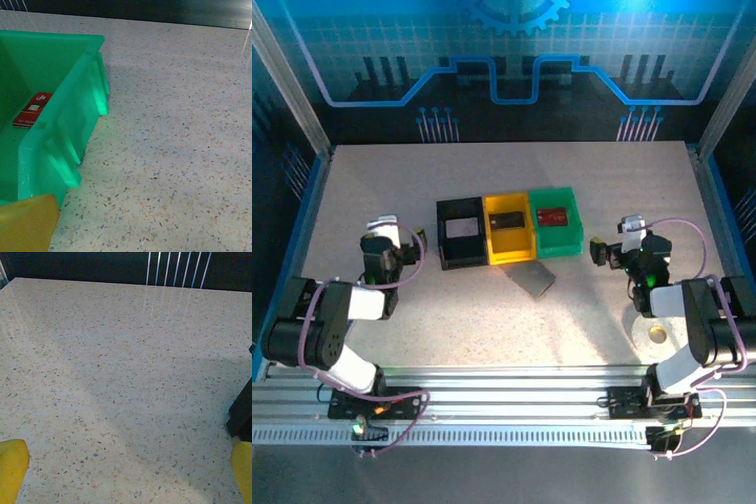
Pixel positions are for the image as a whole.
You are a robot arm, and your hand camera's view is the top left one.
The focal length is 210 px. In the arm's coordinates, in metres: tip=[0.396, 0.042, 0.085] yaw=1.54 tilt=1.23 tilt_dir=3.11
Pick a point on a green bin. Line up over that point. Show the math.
Green bin: at (66, 105)
Where the gripper would land: (158, 248)
Error right in the image ~ -0.064 m
Error up in the image ~ 0.070 m
Image right, in the arm's axes = (cos(yaw), sin(yaw)) = (cos(1.54), sin(1.54)) = (0.031, 1.000)
Image up, in the arm's axes = (-sin(yaw), cos(yaw)) = (-1.000, 0.031)
Move = error right * image right + error up * image up = -0.064 * (0.031, 1.000) + 0.070 * (-1.000, 0.031) = (-0.072, -0.062) m
New position = tip + move = (0.396, 0.042) + (-0.072, -0.062) = (0.324, -0.020) m
Length of the move = sqrt((-0.072)**2 + (-0.062)**2) = 0.095 m
Lined up before moving (within 0.02 m)? 0.095 >= 0.02, so no
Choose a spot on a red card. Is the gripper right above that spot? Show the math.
Red card: at (33, 109)
Where the gripper would land: (158, 248)
Error right in the image ~ -0.143 m
Error up in the image ~ 0.139 m
Image right, in the arm's axes = (cos(yaw), sin(yaw)) = (cos(1.54), sin(1.54)) = (0.031, 1.000)
Image up, in the arm's axes = (-sin(yaw), cos(yaw)) = (-1.000, 0.031)
Move = error right * image right + error up * image up = -0.143 * (0.031, 1.000) + 0.139 * (-1.000, 0.031) = (-0.143, -0.139) m
New position = tip + move = (0.396, 0.042) + (-0.143, -0.139) = (0.253, -0.097) m
Length of the move = sqrt((-0.143)**2 + (-0.139)**2) = 0.199 m
Lined up (within 0.02 m)? 0.199 >= 0.02, so no
